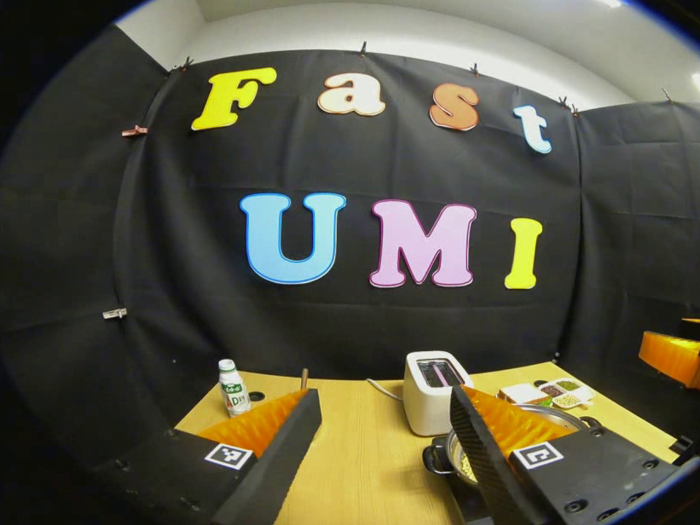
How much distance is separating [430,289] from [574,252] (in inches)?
28.04

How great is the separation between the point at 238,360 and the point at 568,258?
1.39 m

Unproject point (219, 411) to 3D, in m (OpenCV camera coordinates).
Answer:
(-0.364, 0.433, 0.567)

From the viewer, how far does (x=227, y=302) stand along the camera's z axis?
2.760 feet

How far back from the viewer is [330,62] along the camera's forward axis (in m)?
0.78

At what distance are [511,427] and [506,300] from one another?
97.9cm

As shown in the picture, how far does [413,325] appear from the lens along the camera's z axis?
916 millimetres

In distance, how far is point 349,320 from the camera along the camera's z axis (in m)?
0.90

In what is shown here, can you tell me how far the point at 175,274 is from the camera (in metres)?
0.80

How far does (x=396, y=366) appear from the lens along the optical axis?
3.061ft

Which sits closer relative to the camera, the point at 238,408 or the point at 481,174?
the point at 238,408

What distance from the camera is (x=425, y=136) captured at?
860 mm

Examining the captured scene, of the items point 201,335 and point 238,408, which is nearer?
point 238,408

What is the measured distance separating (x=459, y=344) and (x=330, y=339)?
0.47m

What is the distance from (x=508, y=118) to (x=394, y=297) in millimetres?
981

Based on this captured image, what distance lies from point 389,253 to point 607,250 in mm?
936

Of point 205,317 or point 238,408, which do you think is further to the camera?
point 205,317

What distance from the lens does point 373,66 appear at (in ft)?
2.64

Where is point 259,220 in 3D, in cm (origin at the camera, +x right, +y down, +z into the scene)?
(-28.7, -14.9, 83.0)

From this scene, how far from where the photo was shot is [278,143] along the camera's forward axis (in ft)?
2.65

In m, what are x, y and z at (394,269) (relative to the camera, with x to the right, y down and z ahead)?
(0.143, 0.027, 0.893)
